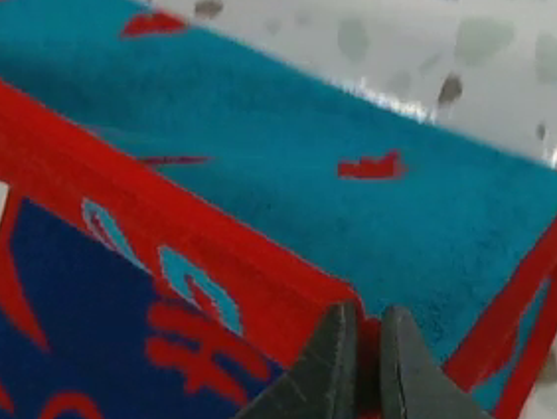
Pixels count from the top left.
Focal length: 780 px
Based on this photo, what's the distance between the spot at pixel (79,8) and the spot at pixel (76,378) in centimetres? 16.6 cm
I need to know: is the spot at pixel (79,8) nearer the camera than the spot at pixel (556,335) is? no
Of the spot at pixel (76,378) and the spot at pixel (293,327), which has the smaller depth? the spot at pixel (293,327)
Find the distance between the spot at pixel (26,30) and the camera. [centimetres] 30.8 cm
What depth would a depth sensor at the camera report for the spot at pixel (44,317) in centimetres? 38.1 cm
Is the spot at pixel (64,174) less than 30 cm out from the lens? yes
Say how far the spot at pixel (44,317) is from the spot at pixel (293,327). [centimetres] 25.1 cm
